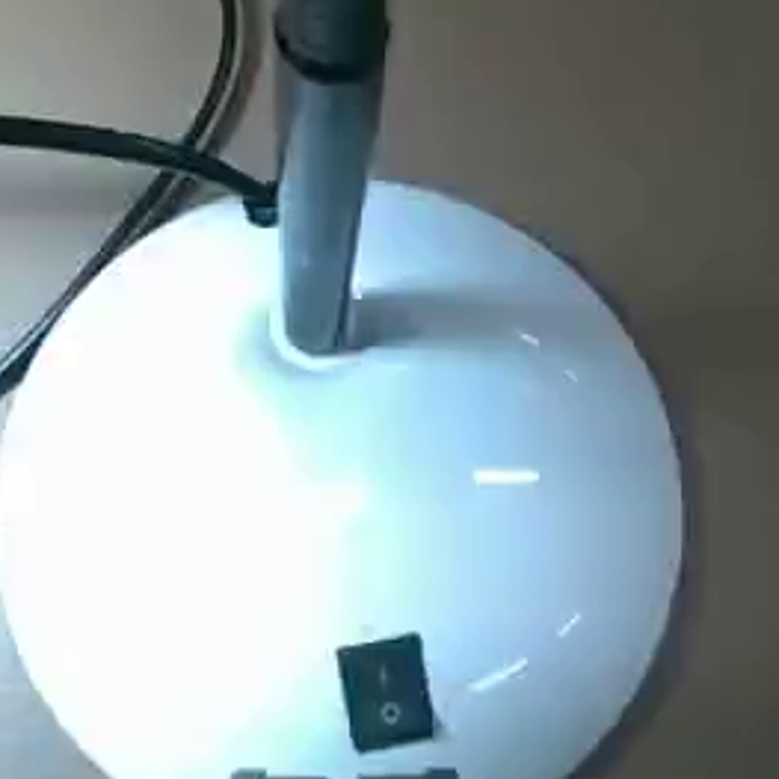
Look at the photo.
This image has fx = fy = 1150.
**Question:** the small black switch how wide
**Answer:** 0.015 m

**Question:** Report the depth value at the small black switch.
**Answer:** 0.210 m

